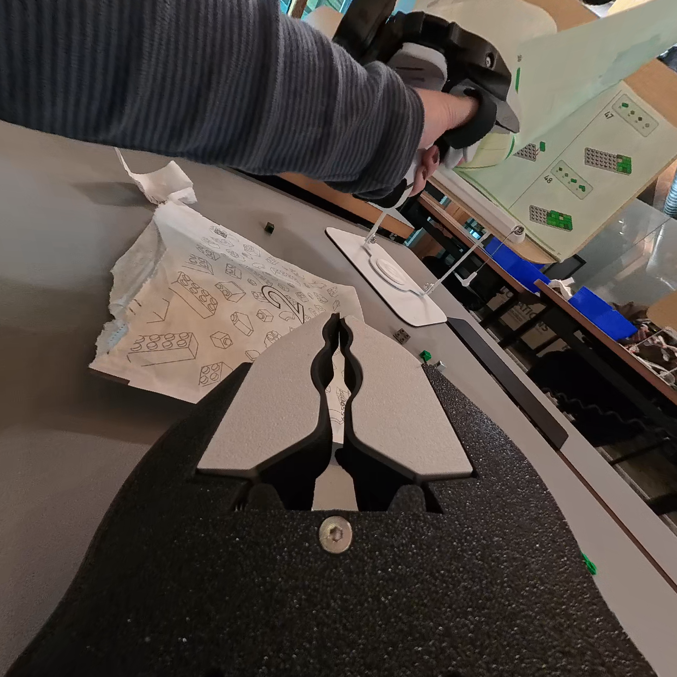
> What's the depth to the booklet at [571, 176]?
347 millimeters
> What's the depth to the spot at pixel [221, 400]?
80 millimeters
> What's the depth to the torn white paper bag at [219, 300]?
172 millimeters
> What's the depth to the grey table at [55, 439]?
112 millimeters
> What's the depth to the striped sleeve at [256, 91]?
152 millimeters
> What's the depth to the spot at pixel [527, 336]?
3572 millimeters
